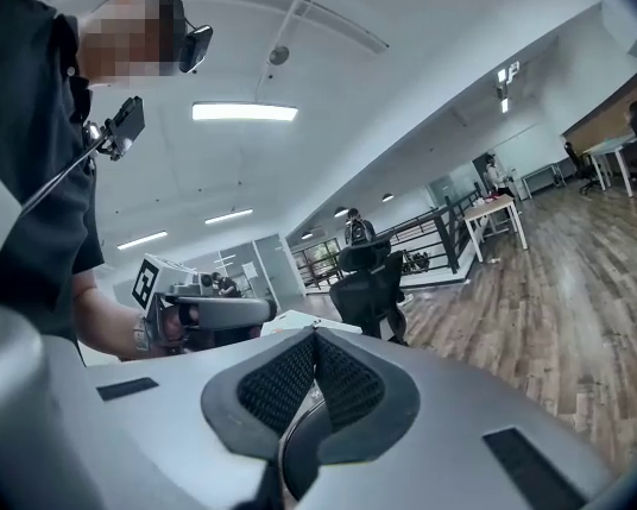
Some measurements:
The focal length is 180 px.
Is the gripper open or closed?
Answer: The gripper looks closed, with its fingertips meeting.
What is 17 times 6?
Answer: It's 102.
Measure the straight-line distance from the surface at (333,112) to the surface at (470,331). I need it in m.
Answer: Roughly 3.64 m
Between the surface at (253,180) and the black office chair near (369,282), what's the distance? I need it in m.
Answer: Roughly 4.06 m
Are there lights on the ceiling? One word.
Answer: Yes
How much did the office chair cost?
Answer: Can't tell from the photo.
I need to know which of the black office chair near (369,282) and the surface at (333,112) is farther from the camera.
Answer: The surface at (333,112)
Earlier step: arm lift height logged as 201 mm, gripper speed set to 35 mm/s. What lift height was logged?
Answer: The logged lift height was 201 mm.
